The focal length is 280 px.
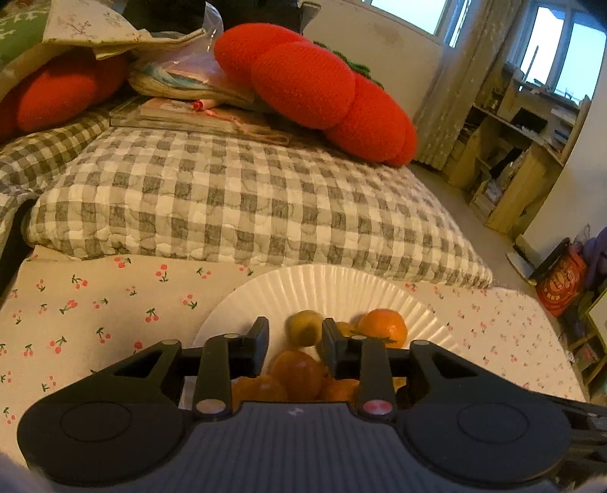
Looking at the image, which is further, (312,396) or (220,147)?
(220,147)

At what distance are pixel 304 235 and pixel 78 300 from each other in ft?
0.70

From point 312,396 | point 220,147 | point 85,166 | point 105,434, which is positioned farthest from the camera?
point 220,147

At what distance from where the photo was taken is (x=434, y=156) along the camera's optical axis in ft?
6.38

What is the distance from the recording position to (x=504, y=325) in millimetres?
320

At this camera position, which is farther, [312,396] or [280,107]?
[280,107]

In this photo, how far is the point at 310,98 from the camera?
0.942ft

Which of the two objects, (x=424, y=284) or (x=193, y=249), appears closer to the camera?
(x=193, y=249)

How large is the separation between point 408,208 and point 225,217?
0.22 metres

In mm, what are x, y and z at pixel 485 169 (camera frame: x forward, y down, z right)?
(1783, -710, 1504)

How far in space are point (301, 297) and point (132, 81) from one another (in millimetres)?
439

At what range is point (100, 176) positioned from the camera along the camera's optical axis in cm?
20.6

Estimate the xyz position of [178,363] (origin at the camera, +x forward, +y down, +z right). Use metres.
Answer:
(0.085, 0.035, -0.039)

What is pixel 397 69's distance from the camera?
169.5 centimetres

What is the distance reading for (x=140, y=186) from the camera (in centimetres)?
21.6

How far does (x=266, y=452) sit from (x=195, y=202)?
0.22 metres

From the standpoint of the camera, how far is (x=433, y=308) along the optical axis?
11.57 inches

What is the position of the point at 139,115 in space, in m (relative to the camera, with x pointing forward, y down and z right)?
(0.287, -0.184, -0.199)

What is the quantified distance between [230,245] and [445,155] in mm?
2245

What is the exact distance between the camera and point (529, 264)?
135.3 cm

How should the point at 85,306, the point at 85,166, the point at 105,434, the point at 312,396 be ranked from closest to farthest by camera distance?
the point at 105,434 < the point at 312,396 < the point at 85,306 < the point at 85,166

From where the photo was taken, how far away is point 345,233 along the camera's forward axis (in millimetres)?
279

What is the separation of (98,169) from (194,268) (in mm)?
138
